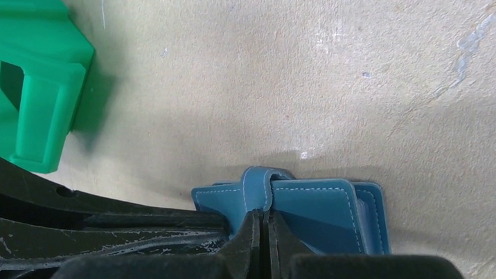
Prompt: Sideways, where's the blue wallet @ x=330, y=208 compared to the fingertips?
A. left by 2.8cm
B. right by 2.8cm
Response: B.

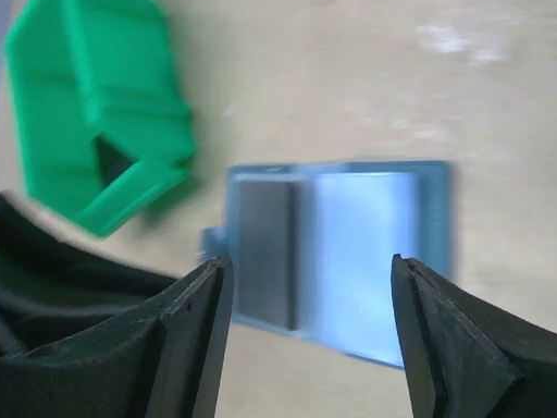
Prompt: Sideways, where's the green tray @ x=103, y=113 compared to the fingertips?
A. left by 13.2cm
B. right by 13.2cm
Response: A.

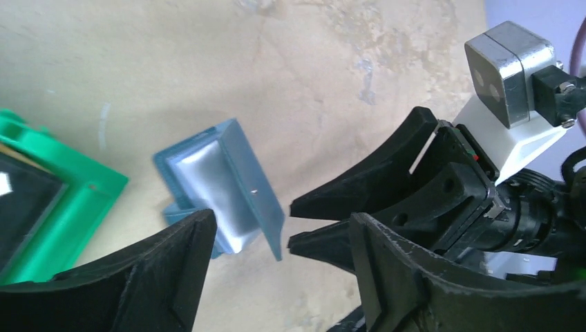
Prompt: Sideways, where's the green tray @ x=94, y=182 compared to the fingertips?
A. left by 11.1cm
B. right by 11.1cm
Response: A.

